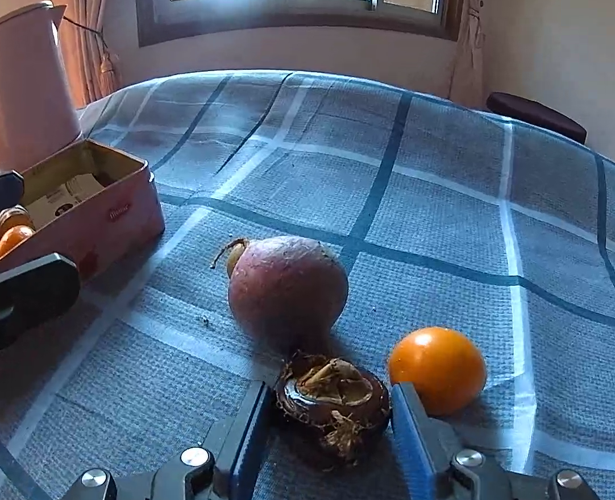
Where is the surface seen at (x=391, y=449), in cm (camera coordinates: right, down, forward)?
(3.2, 7.5, 11.4)

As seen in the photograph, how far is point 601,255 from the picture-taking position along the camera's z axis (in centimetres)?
21.9

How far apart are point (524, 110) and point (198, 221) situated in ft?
6.210

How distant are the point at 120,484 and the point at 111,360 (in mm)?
93

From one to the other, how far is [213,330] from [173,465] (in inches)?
3.74

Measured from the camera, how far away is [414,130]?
0.979ft

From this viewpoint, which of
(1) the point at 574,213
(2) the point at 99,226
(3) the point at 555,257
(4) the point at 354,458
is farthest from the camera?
(1) the point at 574,213

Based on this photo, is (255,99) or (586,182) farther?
(255,99)

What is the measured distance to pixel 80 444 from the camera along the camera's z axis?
109mm

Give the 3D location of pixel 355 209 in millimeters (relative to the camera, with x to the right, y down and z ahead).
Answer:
(34, -29, 246)

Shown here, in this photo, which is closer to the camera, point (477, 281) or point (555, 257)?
point (477, 281)

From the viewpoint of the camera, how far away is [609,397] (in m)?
0.121

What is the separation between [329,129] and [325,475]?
0.280 meters

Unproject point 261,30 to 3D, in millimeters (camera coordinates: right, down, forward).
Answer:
(-186, -859, 1155)

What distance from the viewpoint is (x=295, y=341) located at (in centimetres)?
13.5

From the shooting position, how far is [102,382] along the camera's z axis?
5.25 inches

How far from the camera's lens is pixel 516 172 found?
10.47 inches

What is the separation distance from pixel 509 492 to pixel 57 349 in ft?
0.662

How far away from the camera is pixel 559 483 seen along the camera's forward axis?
0.051 meters

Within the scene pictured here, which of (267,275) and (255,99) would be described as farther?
(255,99)

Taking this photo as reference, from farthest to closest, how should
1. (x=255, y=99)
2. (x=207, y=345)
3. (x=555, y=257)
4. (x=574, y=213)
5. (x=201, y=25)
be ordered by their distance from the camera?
(x=201, y=25) → (x=255, y=99) → (x=574, y=213) → (x=555, y=257) → (x=207, y=345)

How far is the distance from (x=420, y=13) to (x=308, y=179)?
6.534ft

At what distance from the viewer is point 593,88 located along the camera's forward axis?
143.3cm
